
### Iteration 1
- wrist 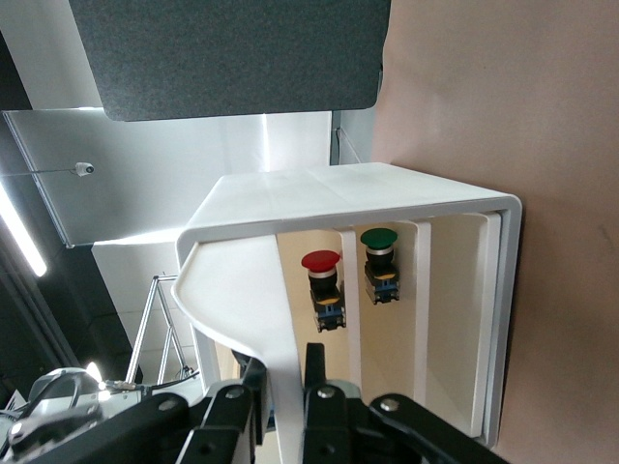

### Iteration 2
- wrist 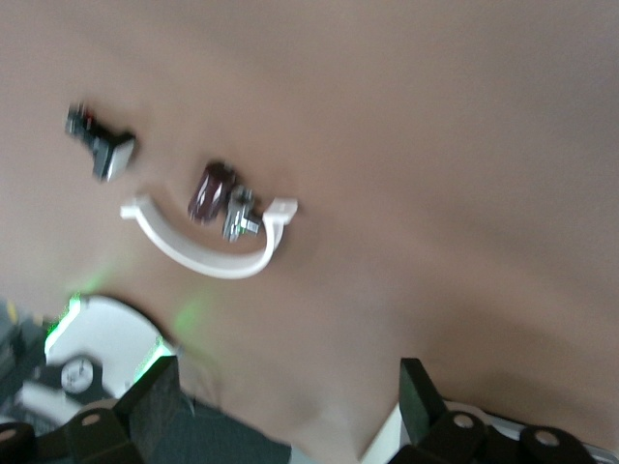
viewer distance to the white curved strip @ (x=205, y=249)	43.5 cm
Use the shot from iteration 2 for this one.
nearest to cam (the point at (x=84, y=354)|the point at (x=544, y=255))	The point at (x=544, y=255)
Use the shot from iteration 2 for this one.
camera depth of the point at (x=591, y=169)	25.6 cm
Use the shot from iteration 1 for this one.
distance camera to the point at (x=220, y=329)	16.9 cm
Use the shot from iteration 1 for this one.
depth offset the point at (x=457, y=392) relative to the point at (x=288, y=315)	24.6 cm
